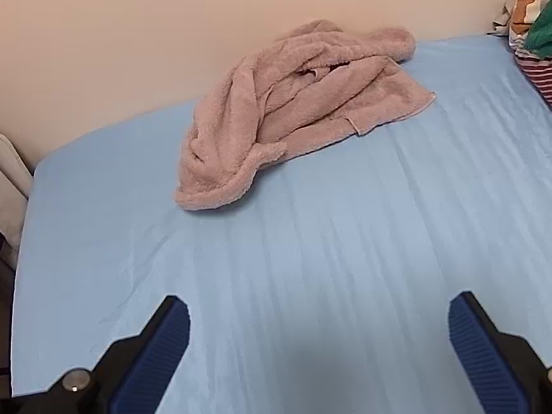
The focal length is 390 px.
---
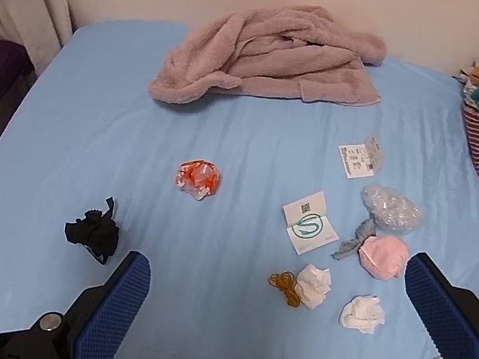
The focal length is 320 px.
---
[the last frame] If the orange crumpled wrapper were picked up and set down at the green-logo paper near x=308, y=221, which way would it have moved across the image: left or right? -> Right.
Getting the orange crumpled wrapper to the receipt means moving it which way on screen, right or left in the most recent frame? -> Right.
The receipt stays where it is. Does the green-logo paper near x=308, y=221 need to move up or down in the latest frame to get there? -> Up.
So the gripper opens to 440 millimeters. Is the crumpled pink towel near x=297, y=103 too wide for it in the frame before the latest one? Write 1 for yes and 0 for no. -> 0
